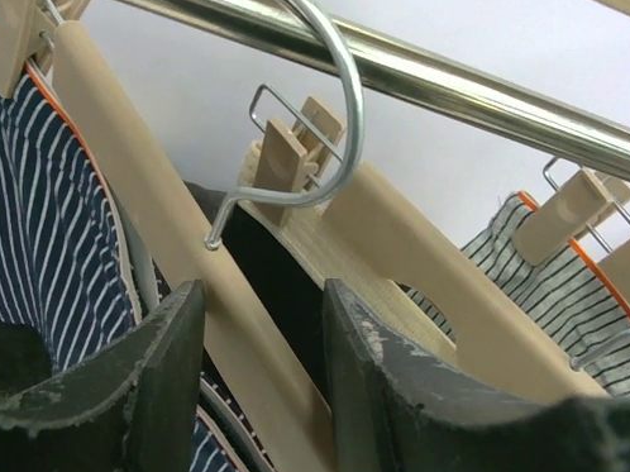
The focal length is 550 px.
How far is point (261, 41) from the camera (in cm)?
9.7
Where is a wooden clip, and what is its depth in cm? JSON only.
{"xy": [580, 201], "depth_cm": 24.7}
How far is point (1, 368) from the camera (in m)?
0.431
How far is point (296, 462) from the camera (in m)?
0.133
